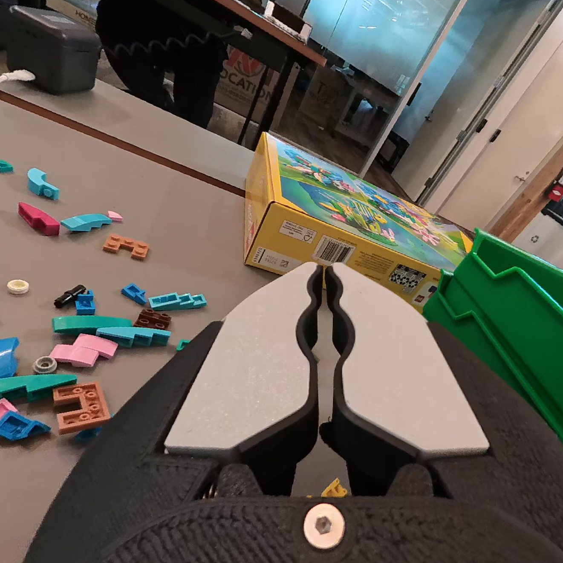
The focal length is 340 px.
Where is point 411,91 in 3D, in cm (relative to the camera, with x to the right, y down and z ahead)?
(134.9, -192.9, 337.0)

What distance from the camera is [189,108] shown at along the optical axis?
1930 millimetres

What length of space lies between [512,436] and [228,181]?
388 mm

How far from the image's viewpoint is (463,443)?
60 millimetres

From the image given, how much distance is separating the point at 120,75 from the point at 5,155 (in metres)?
1.774

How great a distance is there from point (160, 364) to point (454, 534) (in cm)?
16.5

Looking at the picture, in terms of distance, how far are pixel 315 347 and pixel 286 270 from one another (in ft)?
0.259

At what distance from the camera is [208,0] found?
52.42 inches

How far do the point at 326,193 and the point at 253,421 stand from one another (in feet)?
0.916

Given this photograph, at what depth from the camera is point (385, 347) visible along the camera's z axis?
84 millimetres

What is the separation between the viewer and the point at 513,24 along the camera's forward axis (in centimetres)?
347.7

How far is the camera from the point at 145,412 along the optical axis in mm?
75

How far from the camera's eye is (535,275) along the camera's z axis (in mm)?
176

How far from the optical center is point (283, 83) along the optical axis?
5.738 feet

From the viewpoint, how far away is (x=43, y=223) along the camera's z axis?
225mm

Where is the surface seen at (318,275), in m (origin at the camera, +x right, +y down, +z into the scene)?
(0.014, -0.002, 0.118)

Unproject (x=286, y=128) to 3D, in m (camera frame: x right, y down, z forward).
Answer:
(0.087, -1.625, 3.725)
